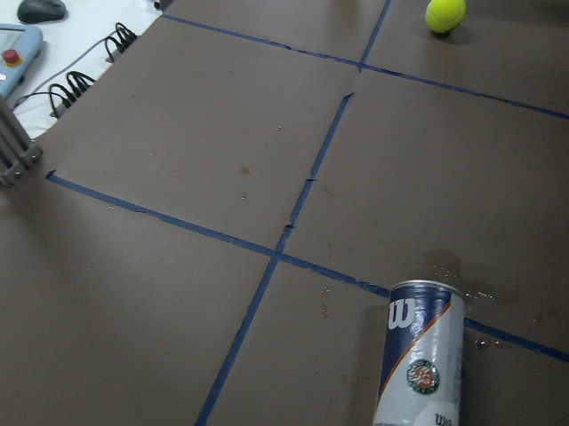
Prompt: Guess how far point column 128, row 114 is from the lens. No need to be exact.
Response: 68 cm, roughly.

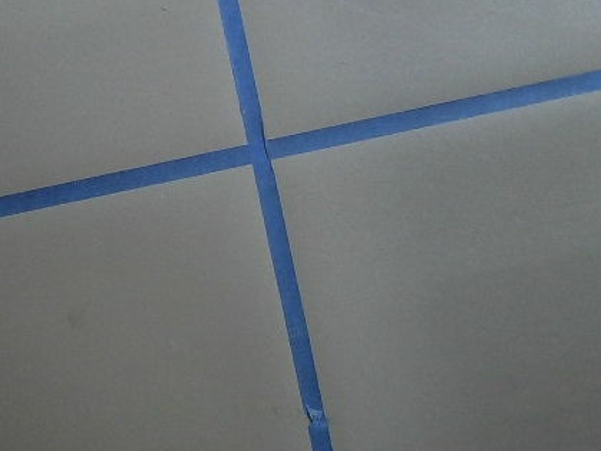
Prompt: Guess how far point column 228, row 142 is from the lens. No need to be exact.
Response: 33 cm, roughly.

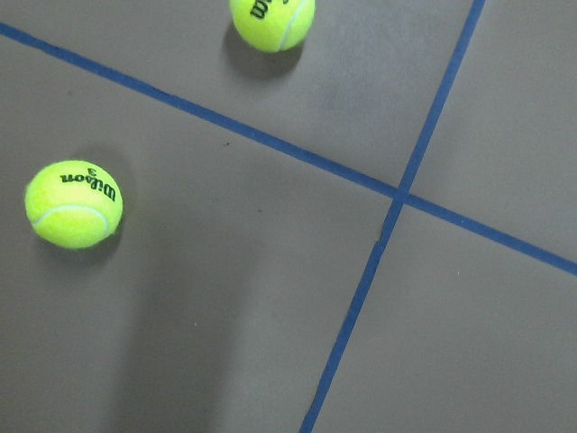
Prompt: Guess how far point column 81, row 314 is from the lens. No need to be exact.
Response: 36 cm, roughly.

